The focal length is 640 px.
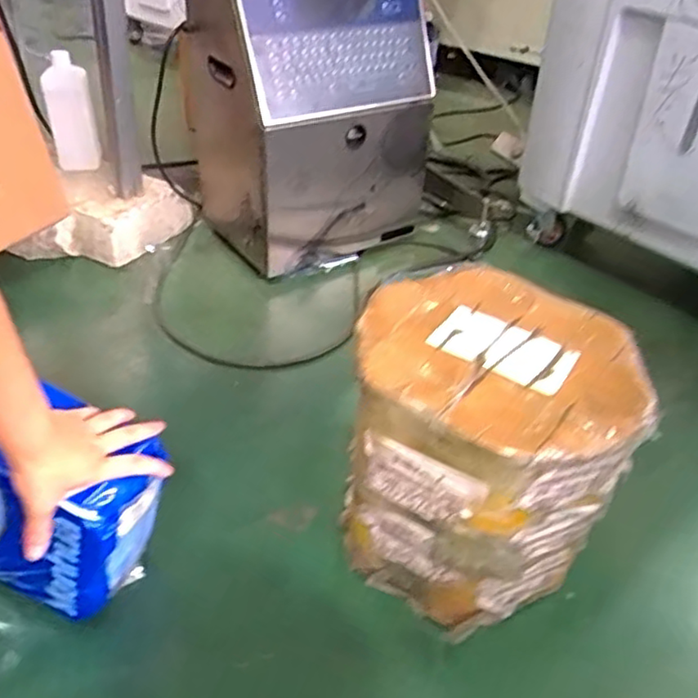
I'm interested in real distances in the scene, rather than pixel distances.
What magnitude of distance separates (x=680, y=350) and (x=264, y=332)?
785 millimetres

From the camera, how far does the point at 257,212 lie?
3.787 ft

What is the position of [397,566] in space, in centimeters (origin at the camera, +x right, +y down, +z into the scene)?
(5.3, 23.7, 70.1)

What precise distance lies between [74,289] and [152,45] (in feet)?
4.816

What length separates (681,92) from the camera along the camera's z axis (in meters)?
1.107

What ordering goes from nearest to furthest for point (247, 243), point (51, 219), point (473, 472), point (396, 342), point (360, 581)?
point (473, 472) < point (396, 342) < point (360, 581) < point (51, 219) < point (247, 243)

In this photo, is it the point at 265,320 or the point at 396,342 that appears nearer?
the point at 396,342

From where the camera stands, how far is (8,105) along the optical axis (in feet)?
3.374

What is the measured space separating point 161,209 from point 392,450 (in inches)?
34.55

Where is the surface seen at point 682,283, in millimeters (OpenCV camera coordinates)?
(659, -130, 1271)

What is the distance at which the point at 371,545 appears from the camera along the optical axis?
2.328 ft

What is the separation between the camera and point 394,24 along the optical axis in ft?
3.645

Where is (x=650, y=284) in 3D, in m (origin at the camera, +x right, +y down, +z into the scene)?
(0.629, -0.134, 1.345)

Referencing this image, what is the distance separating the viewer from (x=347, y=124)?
112.7 cm

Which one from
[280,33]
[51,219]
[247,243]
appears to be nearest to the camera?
[280,33]

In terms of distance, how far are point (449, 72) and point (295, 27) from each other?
1.587m

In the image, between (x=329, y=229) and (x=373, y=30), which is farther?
(x=329, y=229)

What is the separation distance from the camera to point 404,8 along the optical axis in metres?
1.144

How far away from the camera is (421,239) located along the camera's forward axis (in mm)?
1407

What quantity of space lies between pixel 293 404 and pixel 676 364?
0.733 meters

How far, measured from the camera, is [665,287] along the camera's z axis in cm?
132.5

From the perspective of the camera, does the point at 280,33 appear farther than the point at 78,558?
Yes

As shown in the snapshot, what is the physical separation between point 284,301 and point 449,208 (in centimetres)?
50.8
